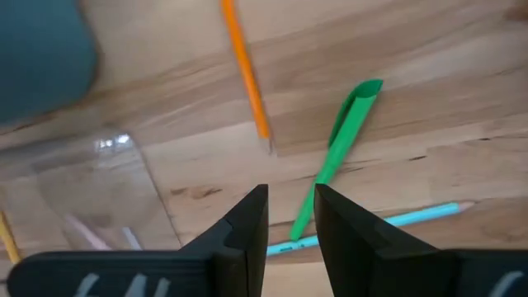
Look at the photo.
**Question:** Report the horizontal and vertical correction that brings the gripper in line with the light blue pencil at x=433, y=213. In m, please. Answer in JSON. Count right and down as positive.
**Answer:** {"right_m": 0.106, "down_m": 0.053}

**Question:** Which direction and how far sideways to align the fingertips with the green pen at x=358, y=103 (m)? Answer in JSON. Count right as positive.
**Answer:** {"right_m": 0.046}

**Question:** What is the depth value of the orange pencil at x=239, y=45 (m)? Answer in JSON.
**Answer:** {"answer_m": 0.181}

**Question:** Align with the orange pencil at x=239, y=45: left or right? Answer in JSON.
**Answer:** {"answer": "left"}

